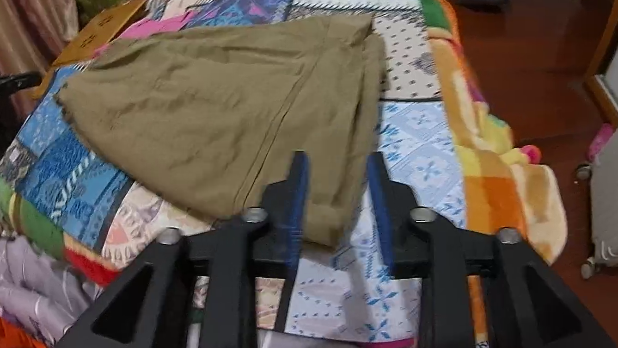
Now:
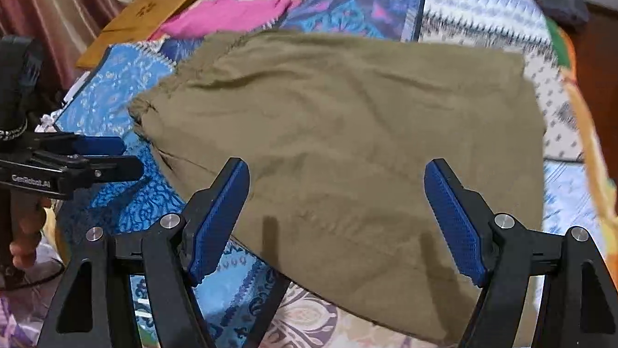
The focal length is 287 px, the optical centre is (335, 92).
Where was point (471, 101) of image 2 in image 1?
[309, 59]
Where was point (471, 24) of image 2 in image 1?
[337, 5]
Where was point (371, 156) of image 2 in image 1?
[204, 99]
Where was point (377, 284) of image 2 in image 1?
[185, 173]
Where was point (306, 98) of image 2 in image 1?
[171, 70]
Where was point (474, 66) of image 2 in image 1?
[320, 35]
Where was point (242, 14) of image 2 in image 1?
[157, 31]
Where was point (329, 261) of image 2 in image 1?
[159, 160]
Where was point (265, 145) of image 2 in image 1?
[138, 99]
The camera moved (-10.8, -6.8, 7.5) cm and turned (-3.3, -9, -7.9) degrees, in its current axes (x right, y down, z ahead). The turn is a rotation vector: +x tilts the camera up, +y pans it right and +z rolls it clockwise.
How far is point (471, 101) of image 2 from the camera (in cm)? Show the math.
Match in image 1: (309, 59)
Lens distortion: too large to triangulate
Depth by eye ≈ 26.5 cm
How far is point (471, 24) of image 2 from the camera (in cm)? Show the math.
Match in image 1: (337, 5)
Lens distortion: too large to triangulate
Depth by eye ≈ 40.0 cm
